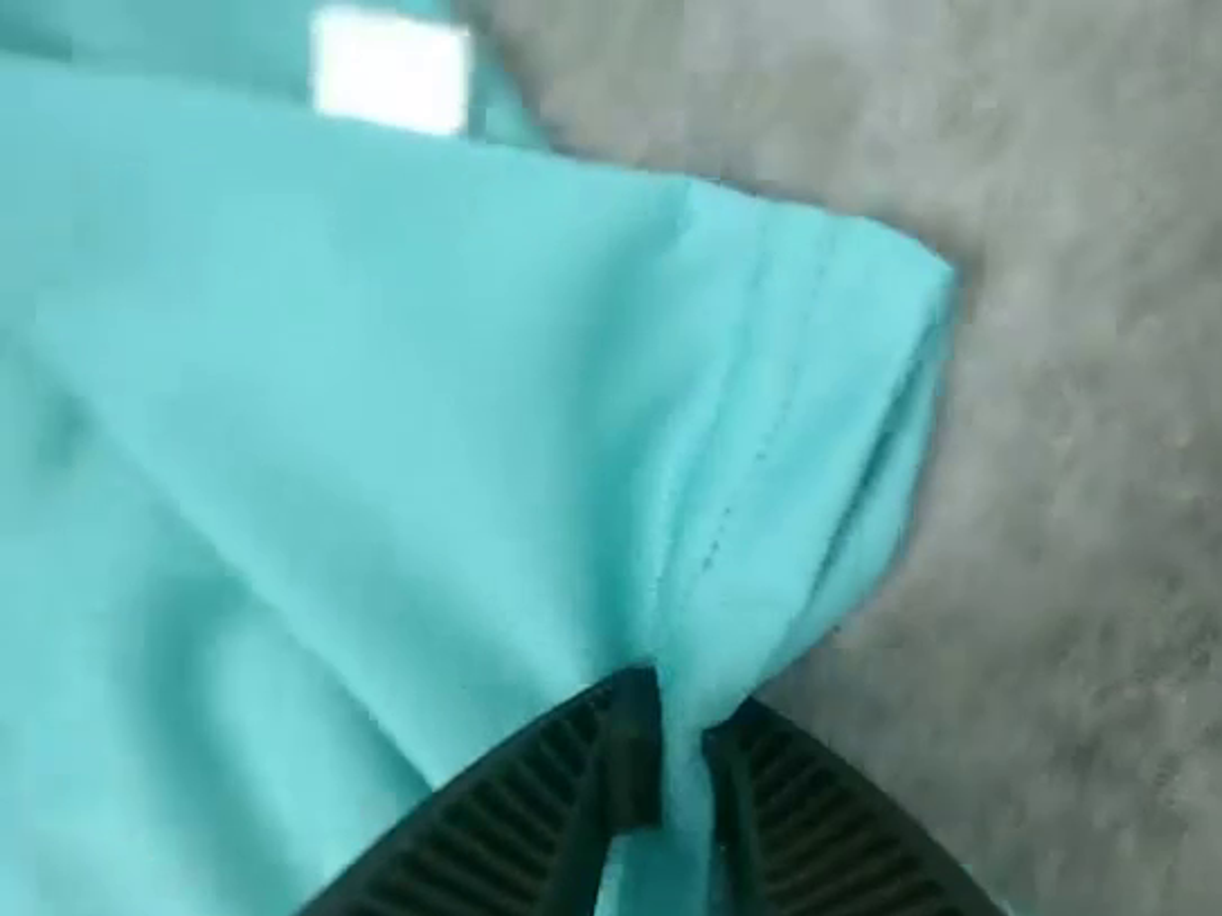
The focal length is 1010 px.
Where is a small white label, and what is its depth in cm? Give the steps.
Pixel: (388, 68)
Edge pixels: (309, 57), (471, 84)
Size in pixels = sqrt((471 - 309)^2 + (84 - 57)^2) = 164 px
Real size: about 1.7 cm
Depth = focal length * real size / size in pixels = 1010 * 1.7 / 164 = 10.5 cm
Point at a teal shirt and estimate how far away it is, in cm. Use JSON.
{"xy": [408, 430], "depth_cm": 11.7}
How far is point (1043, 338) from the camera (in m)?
0.124
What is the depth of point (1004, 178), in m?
0.120
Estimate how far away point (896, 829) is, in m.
0.101
